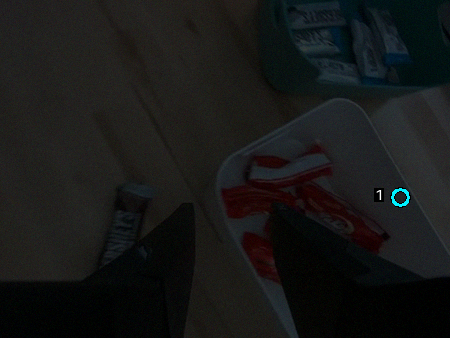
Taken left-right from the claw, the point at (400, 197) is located 141 millimetres right.
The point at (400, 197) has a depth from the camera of 242 millimetres.
